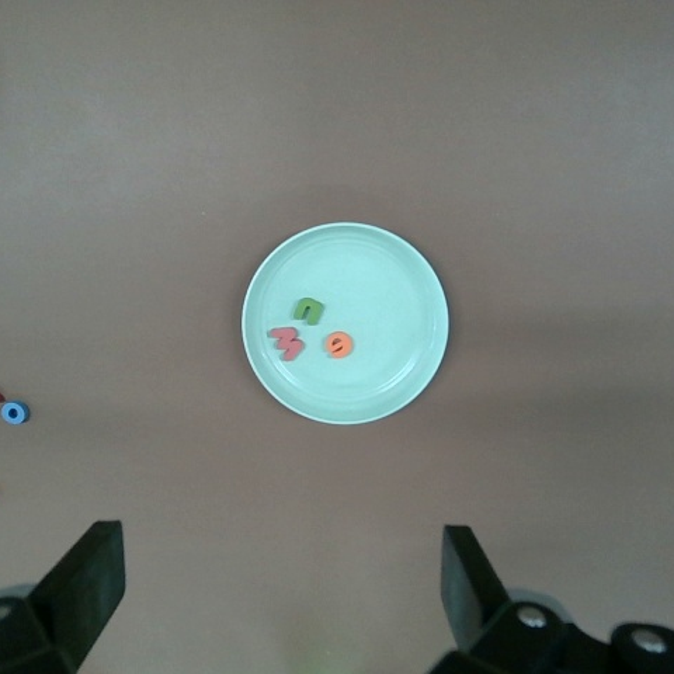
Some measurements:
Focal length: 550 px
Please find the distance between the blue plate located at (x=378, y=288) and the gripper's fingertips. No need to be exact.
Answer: I'd put it at 39 centimetres.
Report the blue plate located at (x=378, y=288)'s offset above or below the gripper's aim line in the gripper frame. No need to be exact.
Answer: Shift 7 centimetres up.
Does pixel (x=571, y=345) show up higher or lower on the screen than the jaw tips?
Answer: Pixel (x=571, y=345) is higher in the 2D image.
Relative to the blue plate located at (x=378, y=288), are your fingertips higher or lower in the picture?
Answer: The fingertips are lower in the picture.
